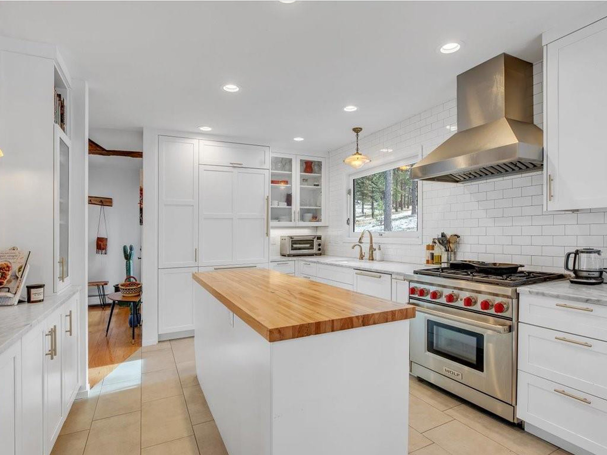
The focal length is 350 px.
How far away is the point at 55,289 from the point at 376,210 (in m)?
3.55

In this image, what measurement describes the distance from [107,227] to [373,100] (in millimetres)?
5366

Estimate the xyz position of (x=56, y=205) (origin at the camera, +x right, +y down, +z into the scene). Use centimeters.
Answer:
(-165, -15, 239)

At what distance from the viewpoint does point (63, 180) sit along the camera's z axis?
2.73 metres

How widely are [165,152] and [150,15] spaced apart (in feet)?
7.96

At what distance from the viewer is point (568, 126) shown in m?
2.18

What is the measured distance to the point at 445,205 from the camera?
3.47m

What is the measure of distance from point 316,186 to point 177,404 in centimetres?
376

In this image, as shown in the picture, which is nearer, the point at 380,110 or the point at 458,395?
the point at 458,395

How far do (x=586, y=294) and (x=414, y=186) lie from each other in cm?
232

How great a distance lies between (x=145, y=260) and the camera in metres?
4.21

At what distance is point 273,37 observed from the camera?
2332 mm

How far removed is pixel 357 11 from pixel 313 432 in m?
2.17

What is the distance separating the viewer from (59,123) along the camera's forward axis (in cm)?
261

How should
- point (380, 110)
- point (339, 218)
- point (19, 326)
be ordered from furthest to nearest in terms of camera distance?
1. point (339, 218)
2. point (380, 110)
3. point (19, 326)

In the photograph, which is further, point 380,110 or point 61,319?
point 380,110

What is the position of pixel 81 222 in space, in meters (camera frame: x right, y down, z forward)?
(-1.79, -0.04, 2.88)

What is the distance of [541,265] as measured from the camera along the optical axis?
2627 millimetres

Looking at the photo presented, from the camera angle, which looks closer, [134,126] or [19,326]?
[19,326]

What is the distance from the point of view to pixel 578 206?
2.12 meters

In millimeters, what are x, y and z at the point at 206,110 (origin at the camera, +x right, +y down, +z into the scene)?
(-1005, -1221, 3725)

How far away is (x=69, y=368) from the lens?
2.42m

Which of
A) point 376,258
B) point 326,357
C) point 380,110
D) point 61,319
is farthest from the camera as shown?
point 376,258
